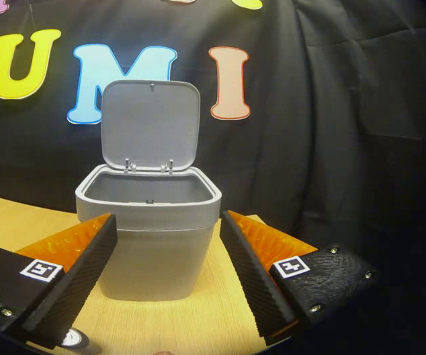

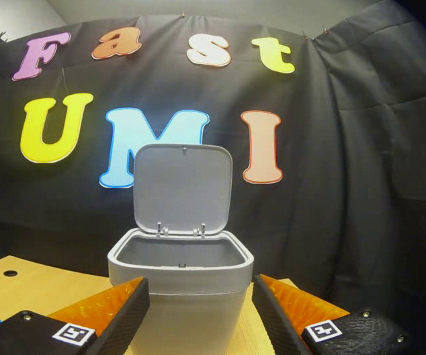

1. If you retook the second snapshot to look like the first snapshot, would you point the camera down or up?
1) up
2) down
2)
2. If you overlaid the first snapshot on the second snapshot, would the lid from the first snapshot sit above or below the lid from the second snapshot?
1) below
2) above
2)
